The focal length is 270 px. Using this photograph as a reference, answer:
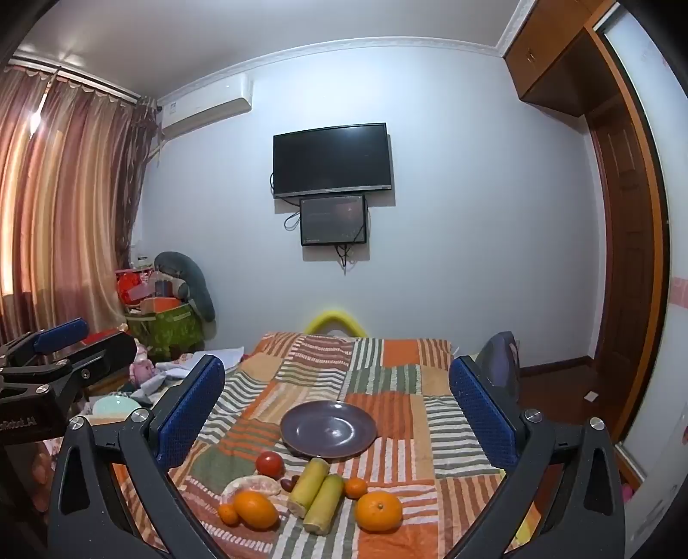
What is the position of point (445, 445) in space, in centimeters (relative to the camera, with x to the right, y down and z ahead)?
(20.8, 30.5, 41.1)

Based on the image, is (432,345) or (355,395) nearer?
(355,395)

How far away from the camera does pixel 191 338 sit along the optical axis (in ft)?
5.456

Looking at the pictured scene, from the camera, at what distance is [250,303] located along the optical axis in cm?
174.9

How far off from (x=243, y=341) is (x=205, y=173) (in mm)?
1279

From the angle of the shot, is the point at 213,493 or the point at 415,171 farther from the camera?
the point at 415,171

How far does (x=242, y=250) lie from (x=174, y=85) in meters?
1.719

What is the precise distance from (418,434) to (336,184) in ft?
4.472

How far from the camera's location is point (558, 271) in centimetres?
136.3

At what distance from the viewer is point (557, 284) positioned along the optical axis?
4.518ft

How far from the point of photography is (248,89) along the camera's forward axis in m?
1.481

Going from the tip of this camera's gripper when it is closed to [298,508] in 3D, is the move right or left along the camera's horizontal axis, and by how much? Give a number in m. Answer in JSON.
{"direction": "left", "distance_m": 0.054}

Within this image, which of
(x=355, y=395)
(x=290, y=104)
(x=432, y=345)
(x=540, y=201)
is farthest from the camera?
(x=290, y=104)

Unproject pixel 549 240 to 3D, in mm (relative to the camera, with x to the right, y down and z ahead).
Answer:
(1434, -303, 1350)

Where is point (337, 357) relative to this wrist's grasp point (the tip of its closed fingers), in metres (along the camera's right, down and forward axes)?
(0.002, 0.194, 0.705)

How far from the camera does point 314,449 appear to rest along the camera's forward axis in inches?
16.58

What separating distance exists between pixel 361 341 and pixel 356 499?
2.049 ft

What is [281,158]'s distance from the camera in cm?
151.0

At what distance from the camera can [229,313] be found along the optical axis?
5.861 ft

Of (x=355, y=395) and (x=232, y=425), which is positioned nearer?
(x=232, y=425)

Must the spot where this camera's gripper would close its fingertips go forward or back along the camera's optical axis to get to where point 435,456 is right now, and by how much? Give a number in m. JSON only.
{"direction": "forward", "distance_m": 0.258}

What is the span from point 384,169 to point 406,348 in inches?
42.16

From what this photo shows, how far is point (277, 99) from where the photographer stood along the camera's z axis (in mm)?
1524

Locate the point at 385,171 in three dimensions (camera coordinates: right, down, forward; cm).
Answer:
(28.4, -65.9, 142.7)

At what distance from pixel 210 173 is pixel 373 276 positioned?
1390mm

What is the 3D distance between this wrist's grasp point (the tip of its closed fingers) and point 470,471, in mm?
420

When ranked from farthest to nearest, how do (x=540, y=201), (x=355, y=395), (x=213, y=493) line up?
1. (x=540, y=201)
2. (x=355, y=395)
3. (x=213, y=493)
